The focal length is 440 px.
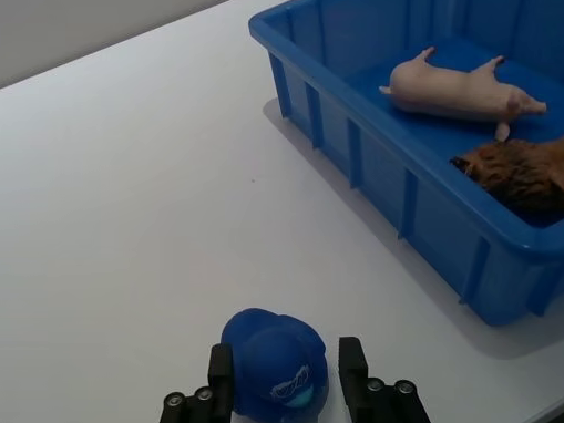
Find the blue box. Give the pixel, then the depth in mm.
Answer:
(410, 189), 201 mm

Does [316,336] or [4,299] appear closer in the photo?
[316,336]

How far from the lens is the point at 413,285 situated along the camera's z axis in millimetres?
219

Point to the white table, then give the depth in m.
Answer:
(73, 197), 0.296 m

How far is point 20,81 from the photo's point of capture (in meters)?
0.457

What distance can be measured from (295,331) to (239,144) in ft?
0.556

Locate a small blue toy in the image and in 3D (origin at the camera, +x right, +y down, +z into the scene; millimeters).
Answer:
(274, 365), at (-3, 55, 155)

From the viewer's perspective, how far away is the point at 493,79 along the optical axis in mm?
264

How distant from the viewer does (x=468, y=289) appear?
0.193m

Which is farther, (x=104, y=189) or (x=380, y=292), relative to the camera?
(x=104, y=189)

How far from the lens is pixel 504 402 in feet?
0.573

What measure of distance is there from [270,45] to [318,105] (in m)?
0.045

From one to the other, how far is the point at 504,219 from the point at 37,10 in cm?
47.3

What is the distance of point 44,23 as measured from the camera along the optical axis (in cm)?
43.7

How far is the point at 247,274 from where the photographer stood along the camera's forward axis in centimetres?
23.4

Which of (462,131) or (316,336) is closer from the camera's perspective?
(316,336)

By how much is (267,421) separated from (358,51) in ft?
0.883

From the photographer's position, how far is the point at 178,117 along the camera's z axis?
0.344m

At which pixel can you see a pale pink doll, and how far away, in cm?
[457,84], 26.7 cm

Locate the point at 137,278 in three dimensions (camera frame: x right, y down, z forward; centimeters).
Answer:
(-8.0, 3.7, 24.0)

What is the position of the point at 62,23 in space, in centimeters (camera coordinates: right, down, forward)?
(-23.0, -19.7, 44.5)
